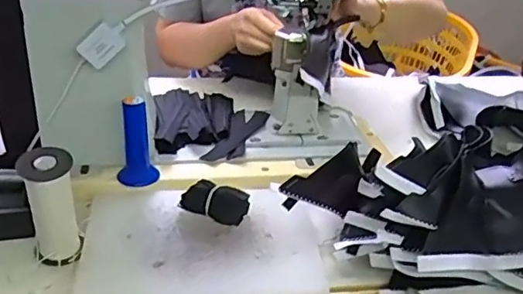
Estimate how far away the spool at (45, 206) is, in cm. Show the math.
Endpoints: (41, 147), (58, 265)
True span ≈ 14.2 cm
Span in the image = sqrt((58 - 41)^2 + (265 - 147)^2) = 119 px
Focal length ≈ 550 px
Distance from the camera = focal length * true span / span in the image = 550 * 14.2 / 119 = 65.6 cm
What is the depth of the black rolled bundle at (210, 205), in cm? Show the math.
Endpoints: (182, 194), (247, 213)
True span ≈ 9.0 cm
Span in the image = sqrt((247 - 182)^2 + (213 - 194)^2) = 68 px
Distance from the camera = focal length * true span / span in the image = 550 * 9.0 / 68 = 72.8 cm
